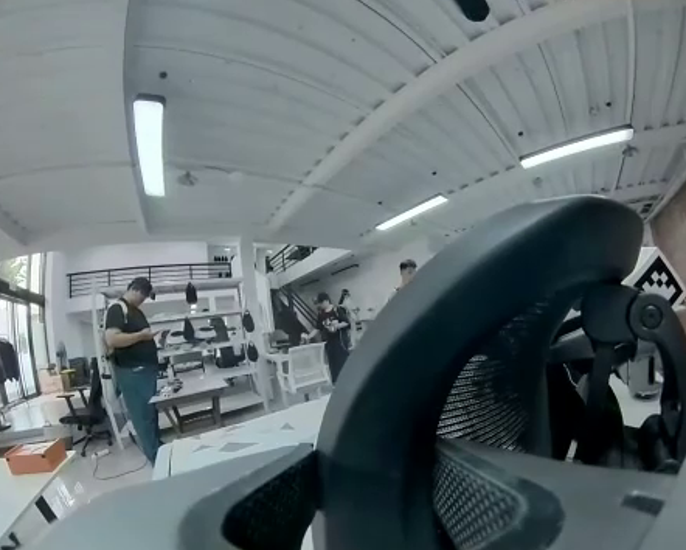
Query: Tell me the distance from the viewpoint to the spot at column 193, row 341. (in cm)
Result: 259.0 cm
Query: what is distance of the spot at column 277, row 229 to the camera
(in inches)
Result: 152.3 in
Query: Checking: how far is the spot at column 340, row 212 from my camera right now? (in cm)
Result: 385.5 cm
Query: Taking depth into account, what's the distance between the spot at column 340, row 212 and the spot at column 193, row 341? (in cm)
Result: 283.9 cm
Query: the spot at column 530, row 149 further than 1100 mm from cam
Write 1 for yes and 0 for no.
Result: 1
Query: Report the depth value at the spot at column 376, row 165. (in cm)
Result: 273.8 cm
